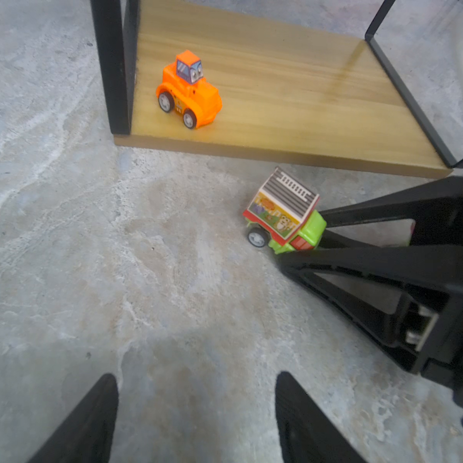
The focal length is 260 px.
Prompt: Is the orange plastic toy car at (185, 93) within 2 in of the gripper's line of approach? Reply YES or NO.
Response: NO

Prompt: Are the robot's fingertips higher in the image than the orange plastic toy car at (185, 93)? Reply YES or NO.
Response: NO

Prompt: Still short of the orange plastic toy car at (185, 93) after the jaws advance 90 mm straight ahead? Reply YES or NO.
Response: YES

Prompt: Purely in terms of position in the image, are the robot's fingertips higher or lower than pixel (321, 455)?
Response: higher

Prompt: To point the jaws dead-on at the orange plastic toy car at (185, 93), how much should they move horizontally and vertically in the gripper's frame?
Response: left by 0.2 in; up by 3.5 in

